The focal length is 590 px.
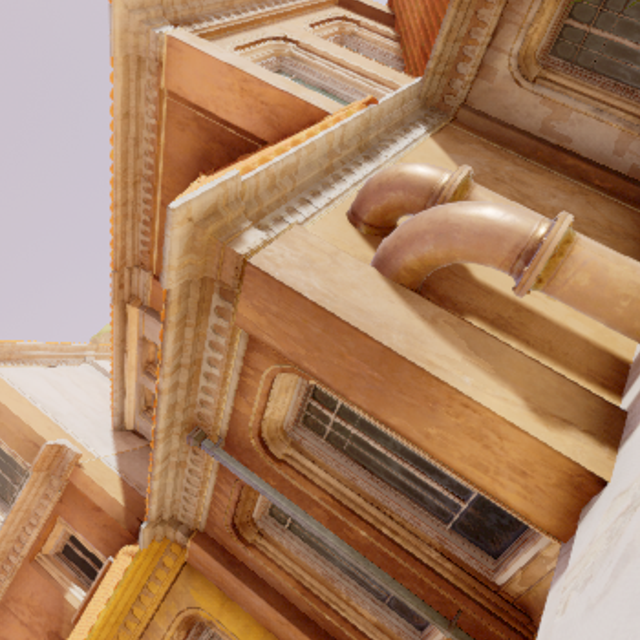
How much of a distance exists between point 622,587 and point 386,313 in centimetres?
251

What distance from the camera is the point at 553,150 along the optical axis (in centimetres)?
830

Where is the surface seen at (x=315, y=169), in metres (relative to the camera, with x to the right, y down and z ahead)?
(-0.07, -1.68, 6.39)

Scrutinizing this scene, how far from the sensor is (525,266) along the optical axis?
4.56m

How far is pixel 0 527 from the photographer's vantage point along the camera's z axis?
12012 mm

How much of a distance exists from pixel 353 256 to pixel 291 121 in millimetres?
3254

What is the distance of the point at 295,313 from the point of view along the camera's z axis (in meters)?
5.07

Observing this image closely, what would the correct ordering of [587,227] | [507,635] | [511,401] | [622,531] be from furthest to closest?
[587,227] > [507,635] > [511,401] > [622,531]

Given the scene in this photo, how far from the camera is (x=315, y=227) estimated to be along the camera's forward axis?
597 cm

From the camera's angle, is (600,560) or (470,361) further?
(470,361)

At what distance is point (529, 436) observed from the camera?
175 inches

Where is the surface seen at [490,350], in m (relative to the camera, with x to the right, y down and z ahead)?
(1.40, 0.23, 4.98)

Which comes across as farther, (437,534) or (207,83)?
(207,83)

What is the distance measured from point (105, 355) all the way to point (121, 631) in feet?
37.3

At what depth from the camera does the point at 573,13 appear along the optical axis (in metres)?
7.84

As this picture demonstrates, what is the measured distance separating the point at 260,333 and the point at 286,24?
7284mm

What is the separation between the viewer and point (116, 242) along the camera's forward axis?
10602 mm

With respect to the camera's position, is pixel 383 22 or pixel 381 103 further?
pixel 383 22

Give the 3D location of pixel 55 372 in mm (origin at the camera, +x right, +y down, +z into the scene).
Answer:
(-7455, 1425, 16012)

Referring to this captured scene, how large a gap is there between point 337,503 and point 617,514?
3414 mm

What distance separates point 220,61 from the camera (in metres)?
7.90

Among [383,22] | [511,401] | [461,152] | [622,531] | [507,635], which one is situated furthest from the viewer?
[383,22]

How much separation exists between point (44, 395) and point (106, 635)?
700cm
